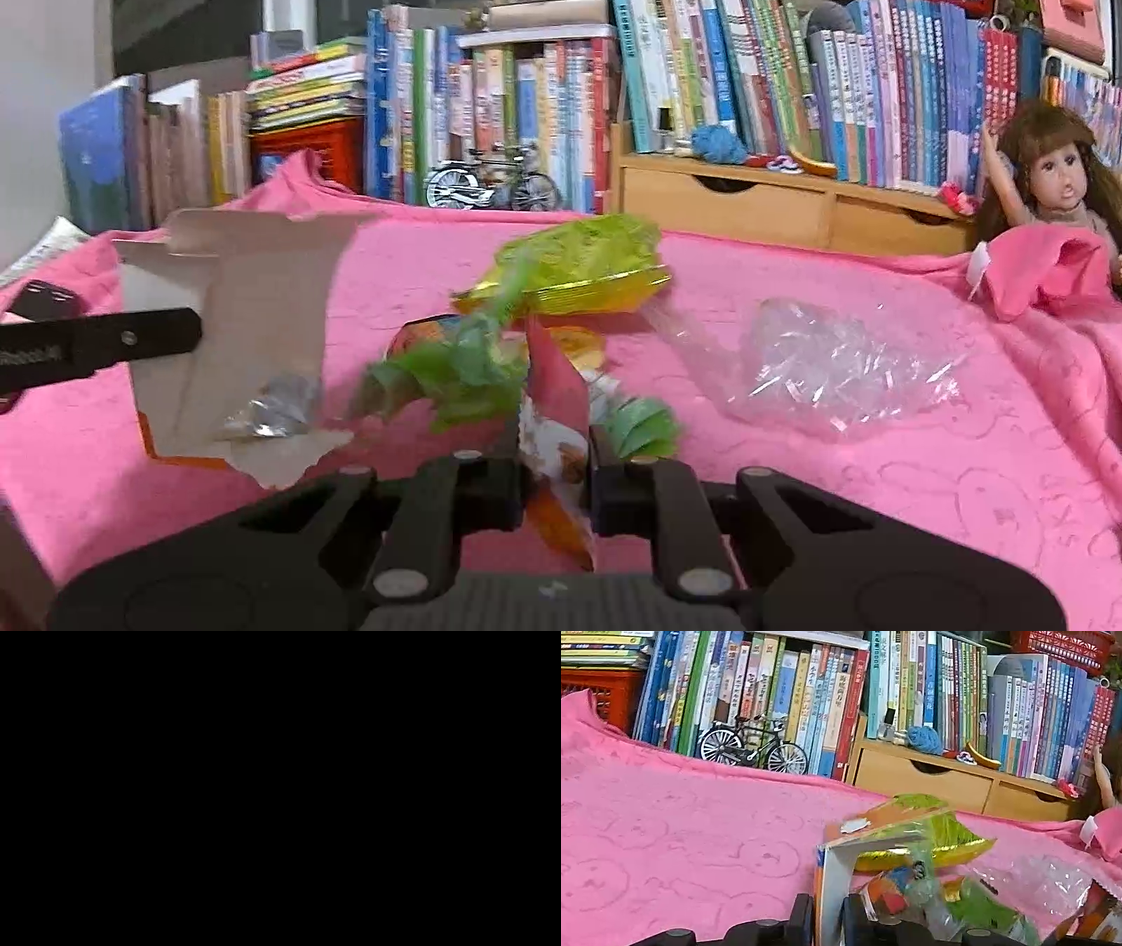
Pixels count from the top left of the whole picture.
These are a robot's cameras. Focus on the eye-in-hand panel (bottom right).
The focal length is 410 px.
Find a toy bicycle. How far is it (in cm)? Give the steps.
Pixel: (755, 745)
Opposite edges: (701, 735), (802, 746)
Size in the image = √((802 - 701)² + (746 - 735)²) = 102 px
True size ≈ 16.6 cm
Distance = focal length × true size / size in the image = 410 × 16.6 / 102 = 66.7 cm
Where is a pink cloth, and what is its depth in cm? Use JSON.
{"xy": [588, 844], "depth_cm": 32.9}
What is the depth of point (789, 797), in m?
0.563
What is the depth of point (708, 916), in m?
0.286
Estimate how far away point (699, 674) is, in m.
0.625
